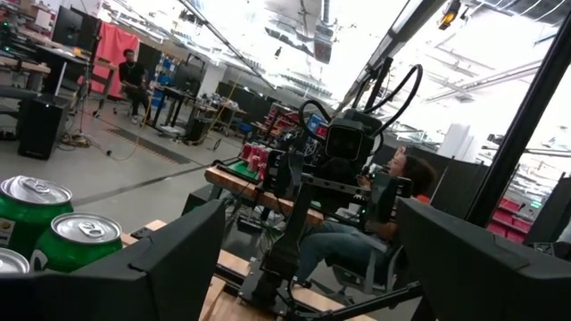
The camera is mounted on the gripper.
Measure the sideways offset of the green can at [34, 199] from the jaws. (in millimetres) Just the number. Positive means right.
-243
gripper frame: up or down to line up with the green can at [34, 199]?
down
